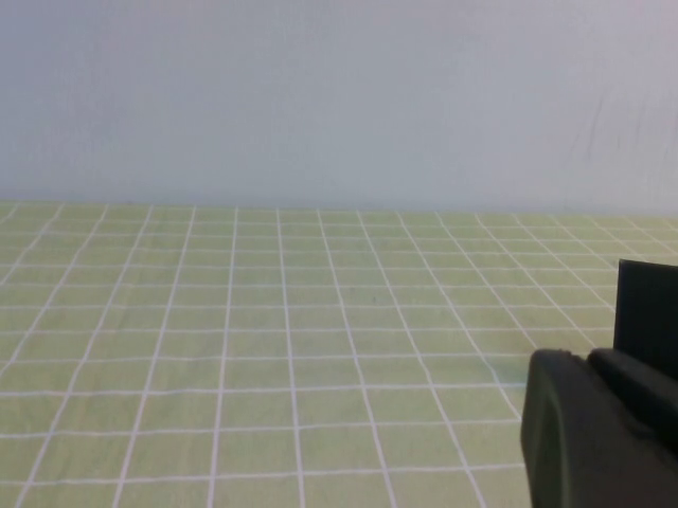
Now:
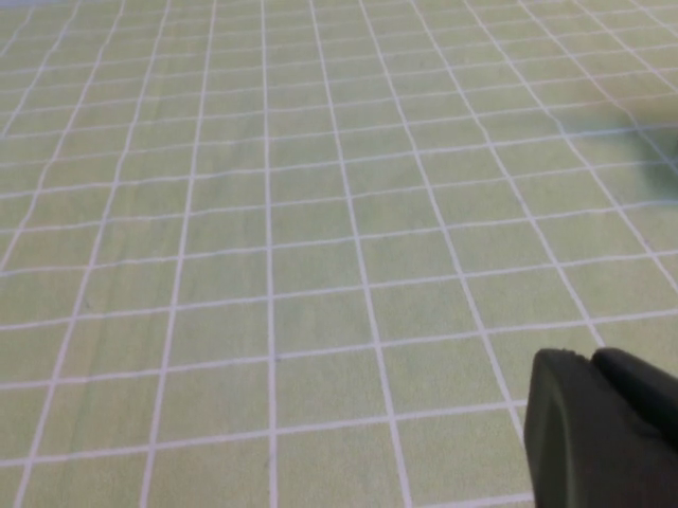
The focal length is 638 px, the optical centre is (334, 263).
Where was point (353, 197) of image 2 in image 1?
[300, 428]
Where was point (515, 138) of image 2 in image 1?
[454, 381]
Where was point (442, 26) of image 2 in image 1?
[393, 265]
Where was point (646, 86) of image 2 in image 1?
[571, 343]
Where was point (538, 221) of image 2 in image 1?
[473, 472]
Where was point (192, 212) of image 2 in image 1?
[140, 431]
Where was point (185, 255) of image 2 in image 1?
[126, 479]
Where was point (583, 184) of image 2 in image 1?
[514, 436]
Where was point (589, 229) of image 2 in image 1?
[520, 484]
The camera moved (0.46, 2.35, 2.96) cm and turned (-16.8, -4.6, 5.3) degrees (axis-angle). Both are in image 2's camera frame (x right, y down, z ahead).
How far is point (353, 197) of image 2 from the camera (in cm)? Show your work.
In image 1: (300, 428)
Lens distortion: small
Without the rotation = (300, 428) rotated by (16.8, 4.6, -5.3) degrees = (358, 238)
Disparity in y = 238 - 197 = 41 px
Pixels from centre = 238 - 263 = -25 px
Depth = (focal length · move down - pixels from centre · move ahead) / disparity = (638 · 2.35 - (-25) · 2.96) / 41 = (1499.3 - (-74)) / 41 = 1573.3 / 41 = 38.4 cm
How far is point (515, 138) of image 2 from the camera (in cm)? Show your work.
In image 1: (454, 381)
Lens distortion: small
Without the rotation = (454, 381) rotated by (16.8, 4.6, -5.3) degrees = (509, 179)
Disparity in y = 179 - 138 = 41 px
Pixels from centre = 179 - 263 = -84 px
Depth = (focal length · move down - pixels from centre · move ahead) / disparity = (638 · 2.35 - (-84) · 2.96) / 41 = (1499.3 - (-248.64)) / 41 = 1747.94 / 41 = 42.6 cm
